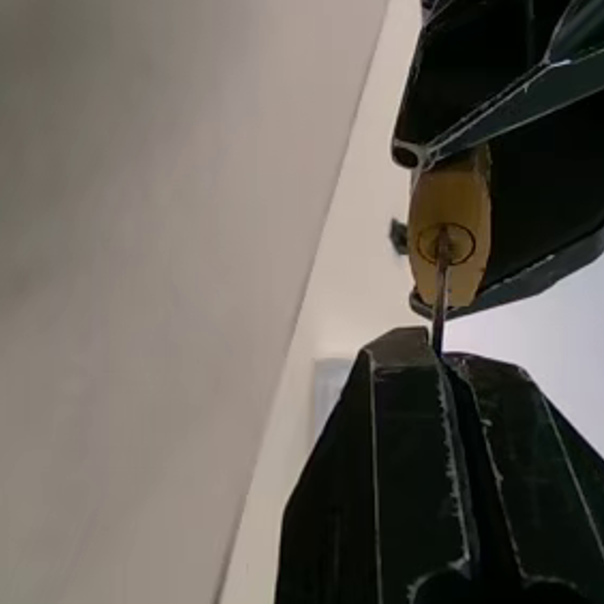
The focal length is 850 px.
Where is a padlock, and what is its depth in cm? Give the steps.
Location: (444, 236)
Edges: (447, 165), (447, 309)
Apparent size = 309 − 165 = 144 px
Physical size ≈ 1.8 cm
Distance = focal length × physical size / apparent size = 850 × 1.8 / 144 = 10.6 cm
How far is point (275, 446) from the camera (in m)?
0.365
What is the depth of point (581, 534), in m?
0.064
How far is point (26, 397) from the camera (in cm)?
18.8
